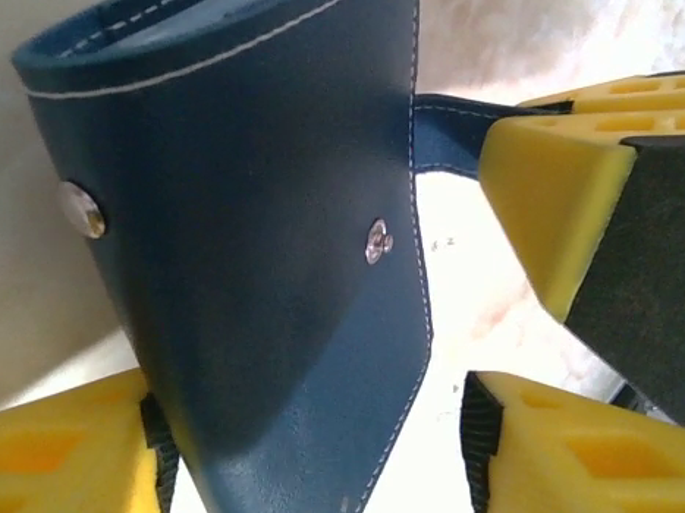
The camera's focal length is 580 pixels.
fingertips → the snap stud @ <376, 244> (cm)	3
